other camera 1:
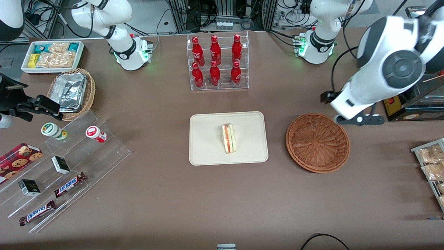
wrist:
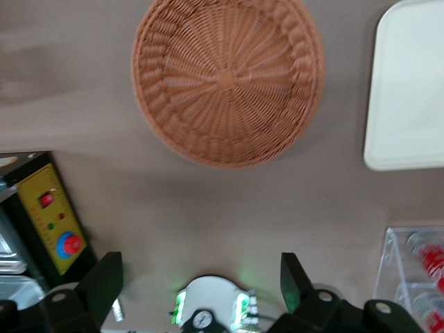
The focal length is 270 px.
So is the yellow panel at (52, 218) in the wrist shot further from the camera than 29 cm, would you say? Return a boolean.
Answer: True
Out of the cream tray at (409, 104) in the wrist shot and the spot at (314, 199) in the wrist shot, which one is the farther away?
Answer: The spot at (314, 199) in the wrist shot
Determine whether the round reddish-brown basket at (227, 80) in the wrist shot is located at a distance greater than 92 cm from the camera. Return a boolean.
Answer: False
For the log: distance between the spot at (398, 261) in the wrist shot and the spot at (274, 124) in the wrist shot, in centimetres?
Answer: Around 36.6 cm
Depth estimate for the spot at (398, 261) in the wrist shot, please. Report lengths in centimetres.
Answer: Around 52.4 cm
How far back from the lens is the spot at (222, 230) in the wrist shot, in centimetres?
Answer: Around 61.4 cm
